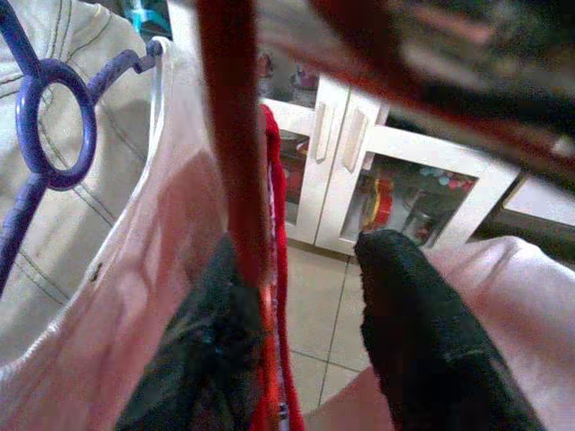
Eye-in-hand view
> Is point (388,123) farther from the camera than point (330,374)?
No
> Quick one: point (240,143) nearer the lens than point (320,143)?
Yes
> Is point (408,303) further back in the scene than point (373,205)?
No
